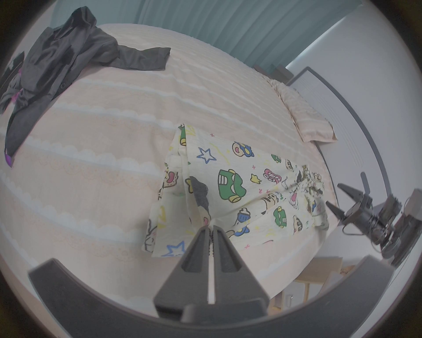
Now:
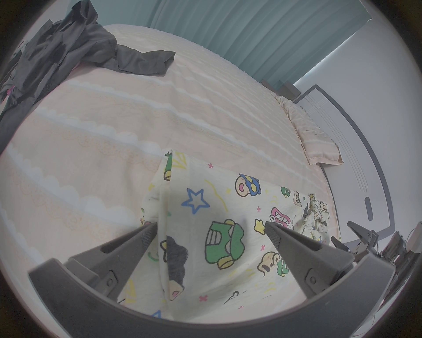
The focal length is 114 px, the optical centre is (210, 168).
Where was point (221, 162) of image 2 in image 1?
[219, 133]
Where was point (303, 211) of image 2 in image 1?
[296, 177]
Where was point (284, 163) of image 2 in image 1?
[275, 137]
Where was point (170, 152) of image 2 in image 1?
[182, 125]
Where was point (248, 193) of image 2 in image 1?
[243, 154]
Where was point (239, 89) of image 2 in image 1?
[230, 75]
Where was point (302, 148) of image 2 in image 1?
[295, 127]
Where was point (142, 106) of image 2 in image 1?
[153, 95]
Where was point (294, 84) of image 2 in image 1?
[286, 67]
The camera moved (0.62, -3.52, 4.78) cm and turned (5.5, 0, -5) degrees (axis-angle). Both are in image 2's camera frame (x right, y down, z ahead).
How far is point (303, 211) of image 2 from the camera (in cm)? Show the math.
Same point in image 1: (296, 177)
Lens distortion: too large to triangulate
Depth by eye ≈ 22.5 cm
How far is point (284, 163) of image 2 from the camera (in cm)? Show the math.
Same point in image 1: (275, 137)
Lens distortion: too large to triangulate
Depth by eye ≈ 28.8 cm
